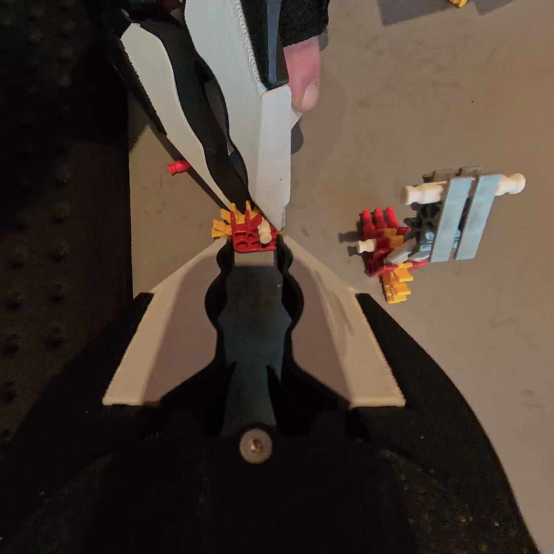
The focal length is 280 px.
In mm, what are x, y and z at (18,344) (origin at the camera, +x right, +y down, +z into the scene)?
(-127, 33, 131)

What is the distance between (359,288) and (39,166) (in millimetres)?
192

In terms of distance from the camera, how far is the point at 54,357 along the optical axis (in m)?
0.130

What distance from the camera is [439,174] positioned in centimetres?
9.0

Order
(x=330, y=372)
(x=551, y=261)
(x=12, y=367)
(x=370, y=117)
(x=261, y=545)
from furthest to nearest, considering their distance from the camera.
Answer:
(x=370, y=117)
(x=551, y=261)
(x=12, y=367)
(x=330, y=372)
(x=261, y=545)

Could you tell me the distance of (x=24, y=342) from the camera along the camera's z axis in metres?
0.131

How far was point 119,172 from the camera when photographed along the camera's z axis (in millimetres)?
161

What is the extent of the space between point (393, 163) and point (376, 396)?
0.144 meters

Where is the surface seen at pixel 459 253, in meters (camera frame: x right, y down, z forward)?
(0.060, -0.008, 0.098)

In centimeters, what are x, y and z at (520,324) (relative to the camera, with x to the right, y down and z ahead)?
(11.8, 2.2, 14.7)

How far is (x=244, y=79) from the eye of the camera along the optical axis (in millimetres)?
96

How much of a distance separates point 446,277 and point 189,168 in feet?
0.521

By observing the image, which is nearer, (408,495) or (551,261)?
(408,495)

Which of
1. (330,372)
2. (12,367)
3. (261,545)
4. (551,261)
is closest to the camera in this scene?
(261,545)

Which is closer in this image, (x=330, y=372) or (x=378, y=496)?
(x=378, y=496)

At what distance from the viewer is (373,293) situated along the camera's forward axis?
0.152 metres

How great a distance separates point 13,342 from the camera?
0.431 feet

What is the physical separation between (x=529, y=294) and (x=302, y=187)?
128mm

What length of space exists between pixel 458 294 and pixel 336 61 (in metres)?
0.163

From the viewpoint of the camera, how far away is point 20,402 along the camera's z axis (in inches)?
4.96

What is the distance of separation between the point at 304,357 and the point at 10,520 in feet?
0.201

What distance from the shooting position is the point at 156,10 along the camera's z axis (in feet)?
0.365
